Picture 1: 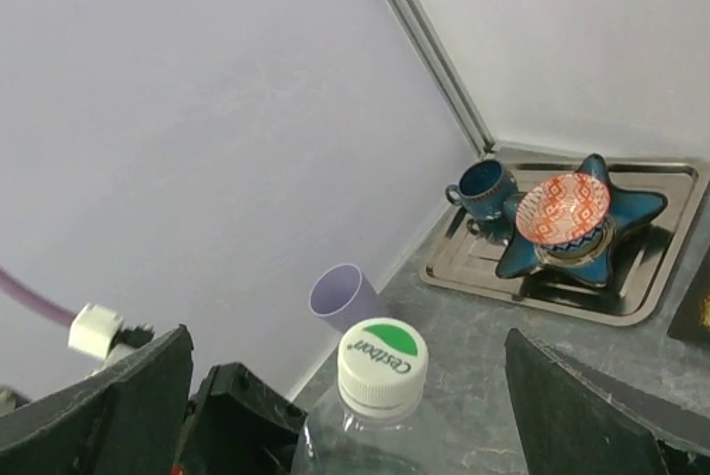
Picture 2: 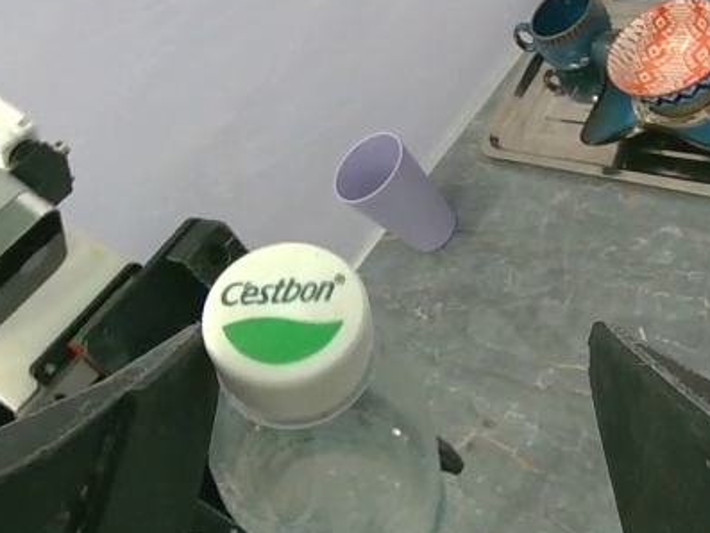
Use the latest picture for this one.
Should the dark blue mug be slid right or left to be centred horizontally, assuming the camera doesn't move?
Left.

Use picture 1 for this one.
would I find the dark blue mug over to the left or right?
Right.

